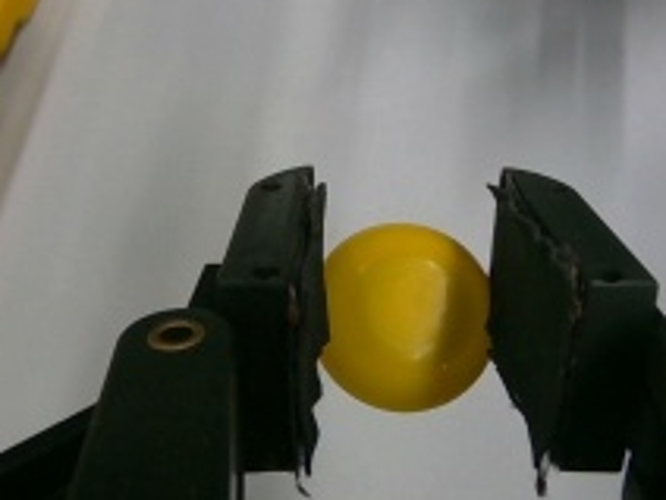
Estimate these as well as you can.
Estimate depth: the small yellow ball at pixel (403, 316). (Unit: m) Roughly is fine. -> In this image, the depth of the small yellow ball at pixel (403, 316) is roughly 0.09 metres.
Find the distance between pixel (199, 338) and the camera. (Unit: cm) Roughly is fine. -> Along the camera's viewing axis, pixel (199, 338) is 7 centimetres out.
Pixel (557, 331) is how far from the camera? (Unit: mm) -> In this image, the depth of pixel (557, 331) is roughly 76 millimetres.
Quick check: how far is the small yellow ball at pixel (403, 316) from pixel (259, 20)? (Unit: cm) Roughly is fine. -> As the crow flies, the small yellow ball at pixel (403, 316) to pixel (259, 20) is 27 centimetres.
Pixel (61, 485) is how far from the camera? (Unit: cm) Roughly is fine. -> In this image, the depth of pixel (61, 485) is roughly 7 centimetres.
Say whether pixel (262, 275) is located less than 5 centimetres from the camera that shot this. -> No.
